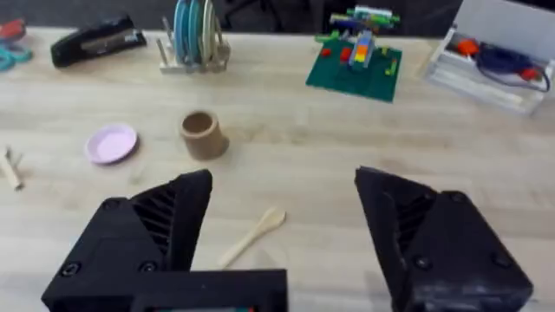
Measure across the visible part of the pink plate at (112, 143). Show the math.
Real span ≈ 7.8 cm
Opposite edges: (90, 160), (132, 129)
Span in pixels = √((132 − 90)² + (160 − 129)²) = 52 px
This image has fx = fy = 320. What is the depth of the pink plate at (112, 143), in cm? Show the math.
Depth = focal length × real span ÷ span in pixels = 320 × 7.8 ÷ 52 = 48.0 cm
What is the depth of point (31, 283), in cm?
38.4
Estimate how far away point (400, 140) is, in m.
0.51
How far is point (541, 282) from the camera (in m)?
0.37
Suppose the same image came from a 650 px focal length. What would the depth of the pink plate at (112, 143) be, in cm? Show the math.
Depth = focal length × real span ÷ span in pixels = 650 × 7.8 ÷ 52 = 97.5 cm
